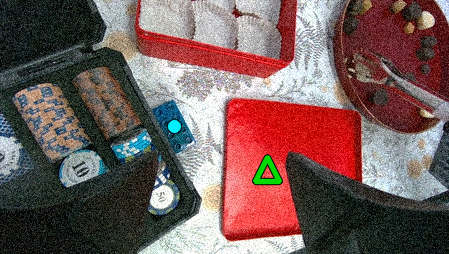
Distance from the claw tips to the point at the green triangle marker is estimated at 8.3 in.
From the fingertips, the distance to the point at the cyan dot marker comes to 6.1 in.
